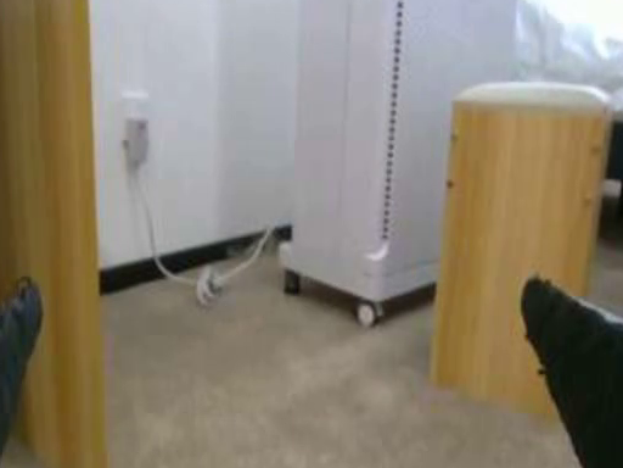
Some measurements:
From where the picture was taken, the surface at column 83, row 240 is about 68 cm away.
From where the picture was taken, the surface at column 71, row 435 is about 74 cm away.
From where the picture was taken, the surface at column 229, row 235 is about 180 cm away.
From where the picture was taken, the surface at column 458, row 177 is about 107 cm away.
